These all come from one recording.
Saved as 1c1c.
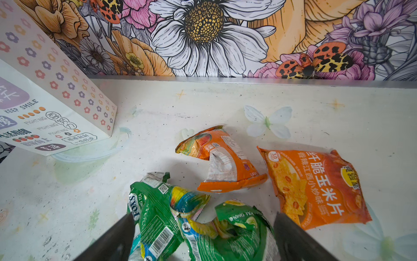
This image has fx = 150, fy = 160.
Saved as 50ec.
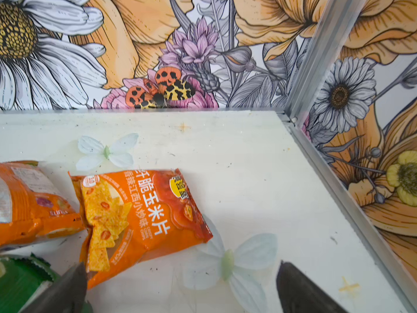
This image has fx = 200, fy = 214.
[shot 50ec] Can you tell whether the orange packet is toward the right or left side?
left

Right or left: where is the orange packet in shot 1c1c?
right

